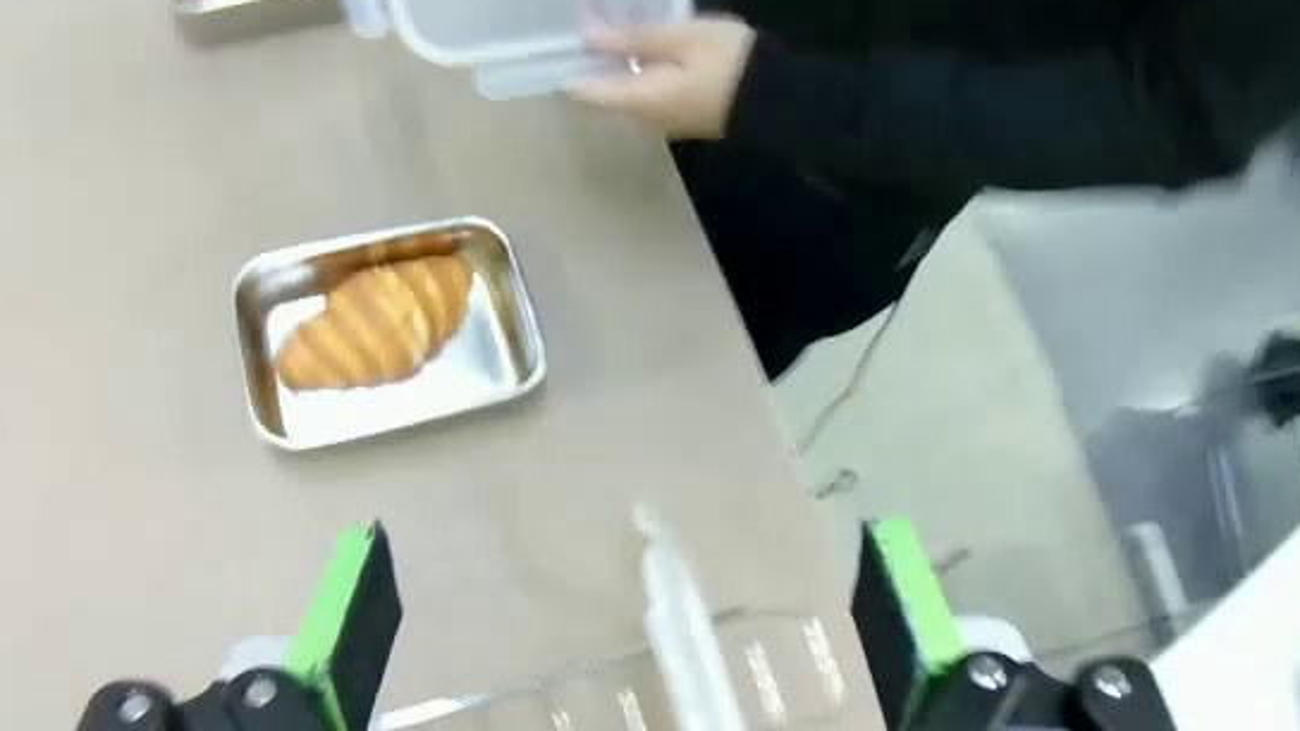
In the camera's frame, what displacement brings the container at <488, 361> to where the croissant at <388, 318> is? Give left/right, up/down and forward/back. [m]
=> left 0.060 m / up 0.031 m / back 0.044 m
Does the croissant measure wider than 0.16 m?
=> no
